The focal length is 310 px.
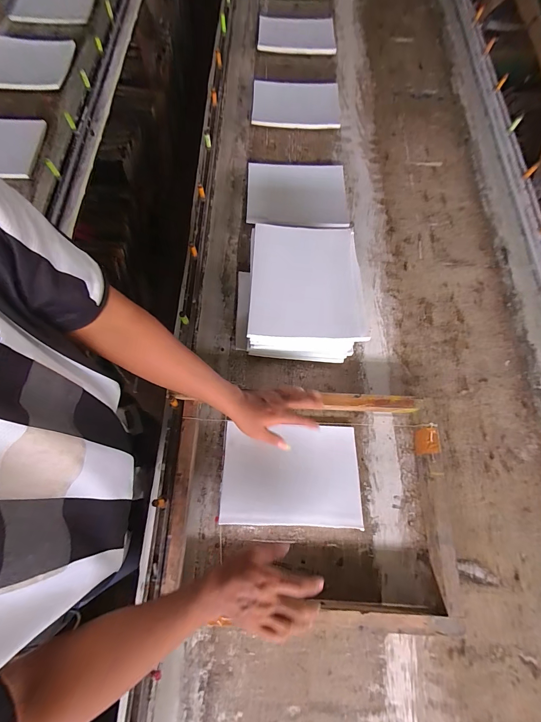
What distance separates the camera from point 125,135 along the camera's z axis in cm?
138.2

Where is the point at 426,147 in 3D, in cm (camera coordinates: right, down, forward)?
(44.2, -60.8, 94.6)

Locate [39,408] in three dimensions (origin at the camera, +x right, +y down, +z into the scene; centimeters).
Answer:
(-22.5, 4.8, 28.8)

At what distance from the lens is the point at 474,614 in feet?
1.77

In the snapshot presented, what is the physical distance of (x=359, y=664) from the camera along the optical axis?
19.88 inches

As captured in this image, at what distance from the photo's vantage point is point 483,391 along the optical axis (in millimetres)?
703

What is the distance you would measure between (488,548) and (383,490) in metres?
0.20

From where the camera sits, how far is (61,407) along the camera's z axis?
321 mm

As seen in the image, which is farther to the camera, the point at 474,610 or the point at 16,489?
the point at 474,610

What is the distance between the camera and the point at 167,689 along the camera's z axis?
0.47 m

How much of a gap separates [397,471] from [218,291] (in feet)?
1.86

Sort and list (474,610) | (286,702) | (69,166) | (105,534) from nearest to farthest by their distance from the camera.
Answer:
(105,534)
(286,702)
(474,610)
(69,166)

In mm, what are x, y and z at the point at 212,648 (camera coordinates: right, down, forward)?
(-100, 487, 495)

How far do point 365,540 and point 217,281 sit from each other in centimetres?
65.0

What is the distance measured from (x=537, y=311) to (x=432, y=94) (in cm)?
76.3

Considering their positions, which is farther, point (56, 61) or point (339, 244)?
point (56, 61)

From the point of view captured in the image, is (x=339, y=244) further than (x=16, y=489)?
Yes

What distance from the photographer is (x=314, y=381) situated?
27.64 inches

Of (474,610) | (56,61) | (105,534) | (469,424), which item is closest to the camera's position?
(105,534)

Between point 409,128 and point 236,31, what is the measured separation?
0.68 metres

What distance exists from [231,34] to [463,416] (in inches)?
52.19

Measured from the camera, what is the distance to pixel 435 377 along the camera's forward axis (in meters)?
0.71

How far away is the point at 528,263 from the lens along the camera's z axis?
827 mm
